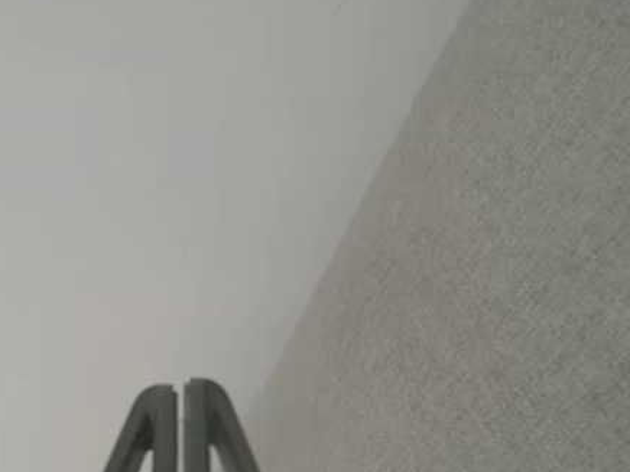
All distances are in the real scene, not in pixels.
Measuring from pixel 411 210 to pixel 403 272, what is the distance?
0.032 m

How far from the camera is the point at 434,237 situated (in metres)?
0.323

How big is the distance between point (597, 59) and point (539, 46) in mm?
42

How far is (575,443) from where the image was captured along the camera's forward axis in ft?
0.697

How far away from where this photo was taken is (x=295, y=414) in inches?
16.05

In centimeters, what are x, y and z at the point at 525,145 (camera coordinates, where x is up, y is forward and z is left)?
(3.2, 28.1, -7.4)

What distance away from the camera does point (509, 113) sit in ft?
0.981

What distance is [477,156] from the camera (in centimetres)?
31.1

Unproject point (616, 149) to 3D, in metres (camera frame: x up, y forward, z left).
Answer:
(0.025, 0.235, -0.087)

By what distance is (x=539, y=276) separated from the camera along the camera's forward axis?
24.7 cm

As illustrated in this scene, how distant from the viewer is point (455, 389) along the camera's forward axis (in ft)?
0.878

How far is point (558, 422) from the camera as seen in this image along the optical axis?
220 millimetres

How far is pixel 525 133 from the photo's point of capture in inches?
11.17

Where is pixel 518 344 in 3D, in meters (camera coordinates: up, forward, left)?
(-0.035, 0.246, -0.064)

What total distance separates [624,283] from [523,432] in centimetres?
5.3
